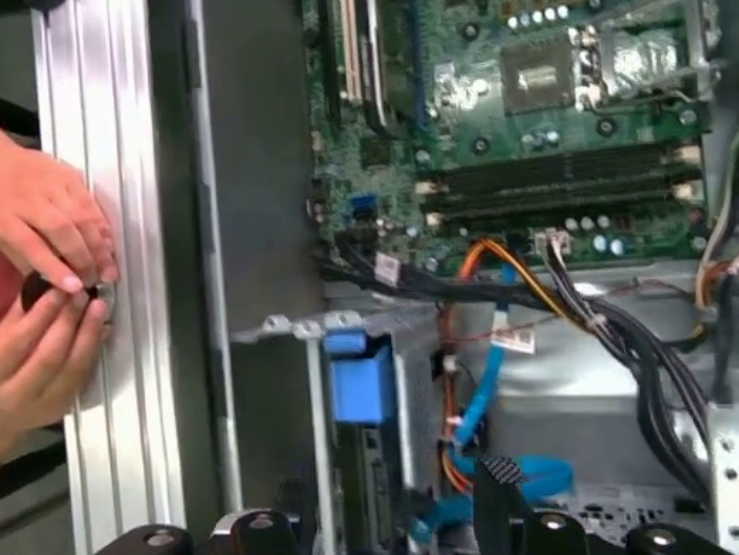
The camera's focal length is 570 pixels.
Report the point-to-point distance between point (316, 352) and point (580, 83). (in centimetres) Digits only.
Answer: 23.0
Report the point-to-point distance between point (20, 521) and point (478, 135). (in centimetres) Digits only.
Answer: 142.7
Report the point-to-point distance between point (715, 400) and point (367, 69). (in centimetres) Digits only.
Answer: 24.2
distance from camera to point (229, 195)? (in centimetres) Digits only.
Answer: 27.5
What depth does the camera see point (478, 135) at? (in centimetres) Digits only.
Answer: 36.3
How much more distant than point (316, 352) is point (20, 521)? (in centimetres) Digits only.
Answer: 102.7
